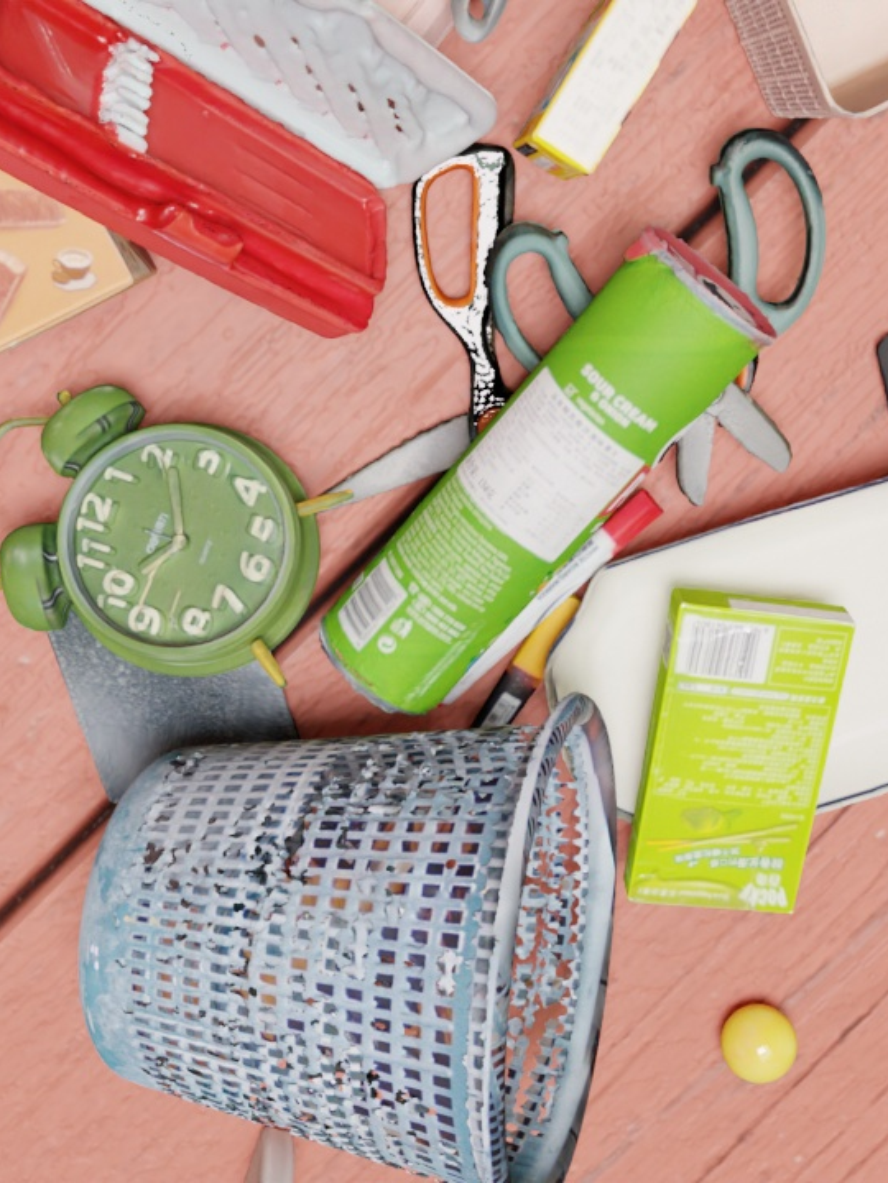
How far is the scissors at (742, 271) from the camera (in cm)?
67.8
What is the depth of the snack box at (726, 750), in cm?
72.0
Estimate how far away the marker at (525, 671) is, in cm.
74.5
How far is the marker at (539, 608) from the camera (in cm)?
72.1
